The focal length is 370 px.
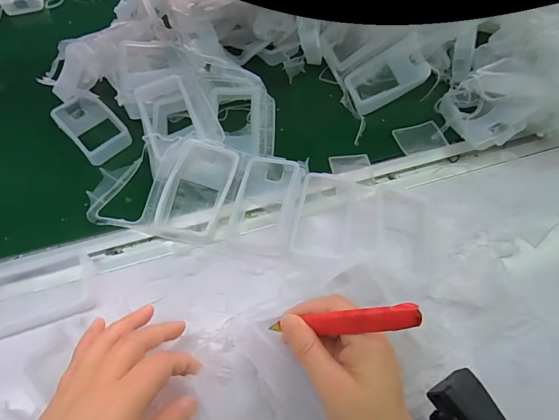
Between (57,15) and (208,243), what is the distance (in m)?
0.503

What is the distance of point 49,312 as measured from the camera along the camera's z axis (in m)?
0.321

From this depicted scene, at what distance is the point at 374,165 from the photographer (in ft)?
1.368

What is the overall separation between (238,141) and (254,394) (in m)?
0.248

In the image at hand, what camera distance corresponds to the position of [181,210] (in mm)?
367

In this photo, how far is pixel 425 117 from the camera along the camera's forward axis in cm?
46.0

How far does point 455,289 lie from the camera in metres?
0.337

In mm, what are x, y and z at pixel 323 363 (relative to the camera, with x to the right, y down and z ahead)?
(29, 101, 244)

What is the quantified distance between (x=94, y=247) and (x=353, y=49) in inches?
15.49

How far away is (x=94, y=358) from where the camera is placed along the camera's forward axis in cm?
24.3

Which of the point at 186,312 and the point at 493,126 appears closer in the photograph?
the point at 186,312

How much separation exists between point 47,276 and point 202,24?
32.3cm

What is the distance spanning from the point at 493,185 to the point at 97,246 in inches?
16.59

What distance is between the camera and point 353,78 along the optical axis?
1.547 feet

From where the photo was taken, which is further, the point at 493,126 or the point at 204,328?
the point at 493,126

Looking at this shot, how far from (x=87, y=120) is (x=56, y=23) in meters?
0.263

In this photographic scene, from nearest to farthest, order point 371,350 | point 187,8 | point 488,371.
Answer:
point 371,350
point 488,371
point 187,8

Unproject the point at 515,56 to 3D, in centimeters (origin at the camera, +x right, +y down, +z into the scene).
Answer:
(26.9, -17.4, 42.3)

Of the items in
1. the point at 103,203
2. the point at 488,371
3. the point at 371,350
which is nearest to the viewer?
the point at 371,350

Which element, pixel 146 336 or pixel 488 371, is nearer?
pixel 146 336

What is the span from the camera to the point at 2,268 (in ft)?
1.122

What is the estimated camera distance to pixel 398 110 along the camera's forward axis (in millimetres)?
461

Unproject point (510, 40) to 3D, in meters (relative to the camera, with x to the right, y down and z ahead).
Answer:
(0.265, -0.194, 0.427)
